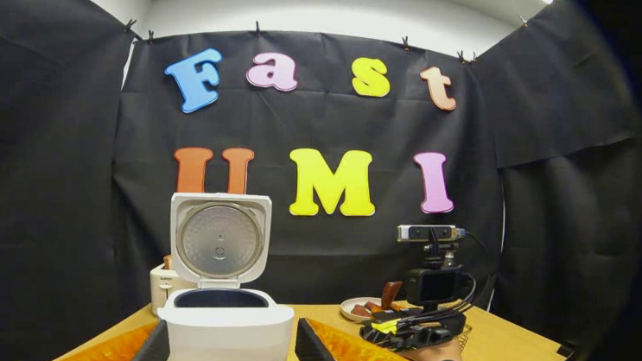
[request] Which is at less depth: the rice cooker at pixel 225,333 or the surface at 414,25? Use a full sentence.
[reply] Depth-wise, of the rice cooker at pixel 225,333 and the surface at 414,25, the nearer is the rice cooker at pixel 225,333.
[request] Which is at less depth: the surface at 275,15 or the surface at 408,262? Use a full sentence.
[reply] Depth-wise, of the surface at 275,15 and the surface at 408,262, the nearer is the surface at 408,262.
[request] Quick one: depth of the surface at 416,193? Use a full sentence.
[reply] Measured from the camera, the surface at 416,193 is 1089 mm away.
[request] Let me check the distance from the surface at 138,50 to the rice cooker at pixel 225,333. Use a full sentence.
[reply] The real-world distance between the surface at 138,50 and the rice cooker at pixel 225,333 is approximately 1401 mm.
[request] Tell me the distance between the camera and the surface at 138,50. Use a full sentence.
[reply] The surface at 138,50 appears at a camera distance of 992 mm.
